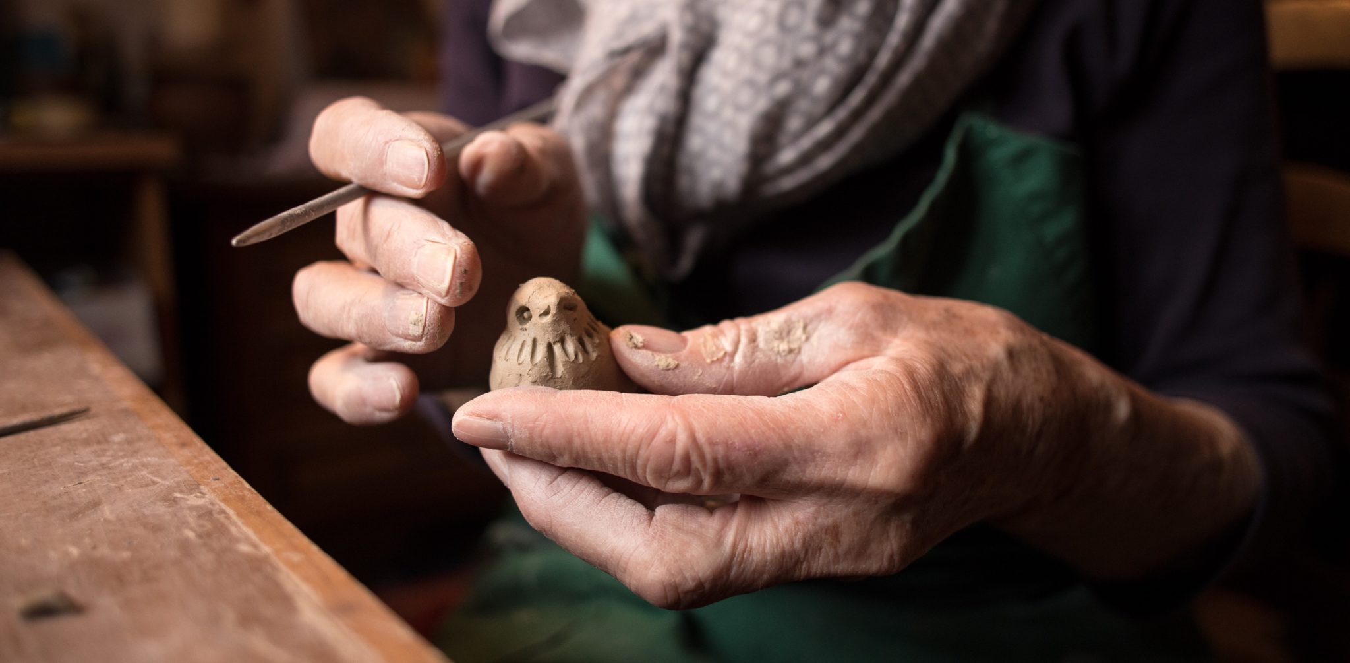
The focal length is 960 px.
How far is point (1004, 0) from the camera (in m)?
0.321
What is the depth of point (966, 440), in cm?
23.9
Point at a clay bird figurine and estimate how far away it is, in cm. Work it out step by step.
Location: (554, 342)
Edges: (507, 318), (639, 389)
Size in pixels = sqrt((639 - 507)**2 + (389 - 318)**2) = 150 px
Actual size ~ 4.0 cm
Depth = focal length * actual size / size in pixels = 960 * 4.0 / 150 = 25.6 cm
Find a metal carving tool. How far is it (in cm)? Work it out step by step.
Location: (356, 189)
Edges: (230, 243), (551, 103)
Size in pixels = sqrt((551 - 230)**2 + (243 - 103)**2) = 350 px
Actual size ~ 9.1 cm
Depth = focal length * actual size / size in pixels = 960 * 9.1 / 350 = 25.0 cm
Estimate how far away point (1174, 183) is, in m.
0.340
